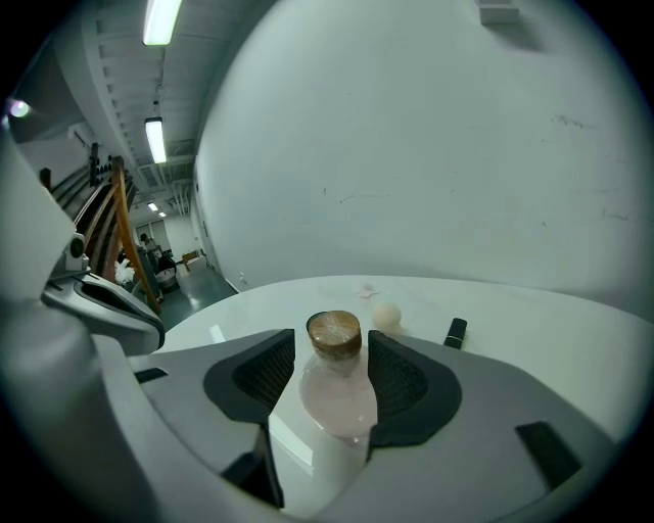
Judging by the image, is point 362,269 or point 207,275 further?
point 207,275

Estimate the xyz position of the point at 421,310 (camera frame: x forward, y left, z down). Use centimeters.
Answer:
(22.8, -15.6, 8.5)

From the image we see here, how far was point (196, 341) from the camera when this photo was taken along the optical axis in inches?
8.77

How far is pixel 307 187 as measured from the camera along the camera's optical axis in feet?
1.546

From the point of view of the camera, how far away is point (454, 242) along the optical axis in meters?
0.254

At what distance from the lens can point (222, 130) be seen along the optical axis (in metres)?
0.857

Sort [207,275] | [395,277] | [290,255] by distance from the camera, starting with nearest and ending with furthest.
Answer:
[395,277]
[290,255]
[207,275]

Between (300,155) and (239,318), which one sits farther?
(300,155)

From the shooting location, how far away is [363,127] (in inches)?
11.41

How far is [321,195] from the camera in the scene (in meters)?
0.443

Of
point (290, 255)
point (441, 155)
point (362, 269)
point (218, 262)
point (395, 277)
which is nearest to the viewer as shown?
point (441, 155)

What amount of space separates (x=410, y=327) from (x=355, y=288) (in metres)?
0.138

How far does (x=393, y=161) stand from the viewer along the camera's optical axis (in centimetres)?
28.0

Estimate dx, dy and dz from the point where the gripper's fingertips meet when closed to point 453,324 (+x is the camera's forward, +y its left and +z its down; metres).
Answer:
(0.048, -0.164, 0.029)

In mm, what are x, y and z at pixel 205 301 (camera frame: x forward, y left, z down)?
(2350, 2238, 785)

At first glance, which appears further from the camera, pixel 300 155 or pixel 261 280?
pixel 261 280

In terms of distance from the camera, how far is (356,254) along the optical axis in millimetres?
428

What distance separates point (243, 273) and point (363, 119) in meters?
1.492

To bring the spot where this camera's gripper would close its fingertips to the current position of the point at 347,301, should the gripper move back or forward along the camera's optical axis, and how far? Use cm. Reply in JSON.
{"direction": "forward", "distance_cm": 18.0}

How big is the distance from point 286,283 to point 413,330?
28.4 centimetres

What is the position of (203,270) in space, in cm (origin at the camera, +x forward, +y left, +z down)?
(359.6, 342.9, 30.7)

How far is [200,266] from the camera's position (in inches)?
154.39

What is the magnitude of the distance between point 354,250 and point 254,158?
67.0cm

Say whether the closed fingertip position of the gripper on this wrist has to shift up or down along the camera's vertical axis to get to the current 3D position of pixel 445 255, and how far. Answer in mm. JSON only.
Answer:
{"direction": "up", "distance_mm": 60}

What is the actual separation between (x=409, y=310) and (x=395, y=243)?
6.39 inches

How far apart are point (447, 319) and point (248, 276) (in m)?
1.410

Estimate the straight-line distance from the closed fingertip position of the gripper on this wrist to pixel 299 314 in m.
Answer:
0.182
